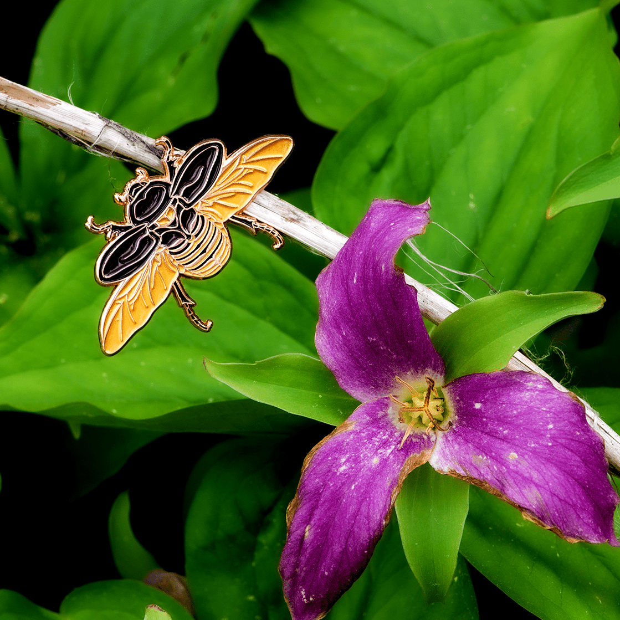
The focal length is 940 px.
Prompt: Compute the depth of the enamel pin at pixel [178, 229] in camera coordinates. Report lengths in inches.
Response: around 7.0 inches

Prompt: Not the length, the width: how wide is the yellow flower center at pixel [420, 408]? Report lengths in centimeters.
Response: around 1.1 centimeters

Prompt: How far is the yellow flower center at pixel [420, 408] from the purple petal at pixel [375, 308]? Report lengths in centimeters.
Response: around 2.0 centimeters

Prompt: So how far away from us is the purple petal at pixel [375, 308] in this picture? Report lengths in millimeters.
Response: around 163 millimeters

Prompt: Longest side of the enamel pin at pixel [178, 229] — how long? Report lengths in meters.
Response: around 0.050 meters

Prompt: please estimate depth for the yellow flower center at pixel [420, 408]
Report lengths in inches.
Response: around 6.5 inches

